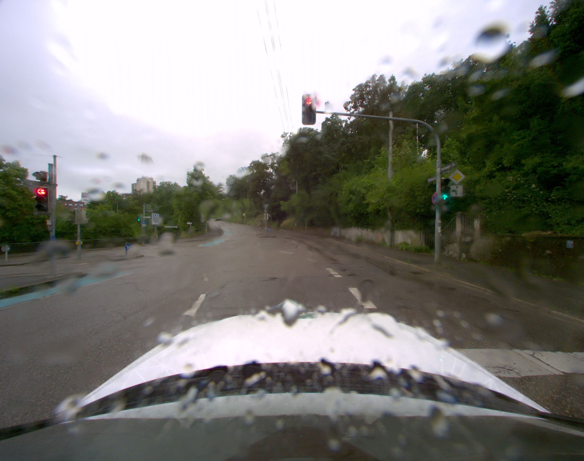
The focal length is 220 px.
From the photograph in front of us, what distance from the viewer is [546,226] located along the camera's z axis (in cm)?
655

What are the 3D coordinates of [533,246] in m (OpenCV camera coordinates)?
(7.12, 0.52, 6.56)

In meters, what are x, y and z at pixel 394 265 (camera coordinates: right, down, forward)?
(4.04, 1.48, 9.01)

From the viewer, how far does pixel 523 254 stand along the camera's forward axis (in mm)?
6871

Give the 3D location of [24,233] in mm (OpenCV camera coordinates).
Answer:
(-26460, 420, 21271)

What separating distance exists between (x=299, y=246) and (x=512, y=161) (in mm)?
12697

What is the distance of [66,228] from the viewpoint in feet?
71.4

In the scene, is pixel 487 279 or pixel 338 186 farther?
pixel 338 186

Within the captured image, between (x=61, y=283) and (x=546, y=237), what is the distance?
597 inches

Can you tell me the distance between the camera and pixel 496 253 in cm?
776

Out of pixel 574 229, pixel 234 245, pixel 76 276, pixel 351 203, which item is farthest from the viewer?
pixel 351 203

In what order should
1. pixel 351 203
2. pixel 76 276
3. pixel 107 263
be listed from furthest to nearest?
pixel 351 203 > pixel 107 263 > pixel 76 276

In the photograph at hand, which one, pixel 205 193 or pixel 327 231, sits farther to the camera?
pixel 205 193

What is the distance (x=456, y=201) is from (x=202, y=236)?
2957cm

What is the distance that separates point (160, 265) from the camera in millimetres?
10025

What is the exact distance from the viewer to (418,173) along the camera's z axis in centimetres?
1094

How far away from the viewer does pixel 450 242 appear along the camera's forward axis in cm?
1003

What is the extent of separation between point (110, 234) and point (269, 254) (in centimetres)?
2144

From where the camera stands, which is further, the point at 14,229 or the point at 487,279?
the point at 14,229

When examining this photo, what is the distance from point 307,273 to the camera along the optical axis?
741 centimetres

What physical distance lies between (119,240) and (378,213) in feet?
90.2

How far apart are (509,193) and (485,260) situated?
2.52m

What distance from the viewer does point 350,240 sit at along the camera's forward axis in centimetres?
2020
